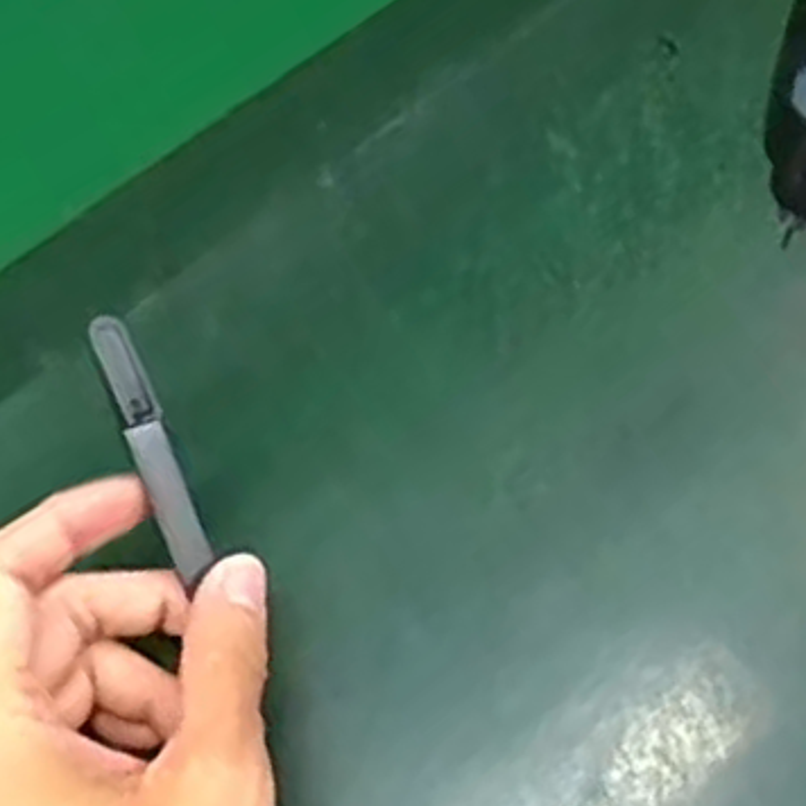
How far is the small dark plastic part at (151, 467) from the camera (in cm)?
34.8
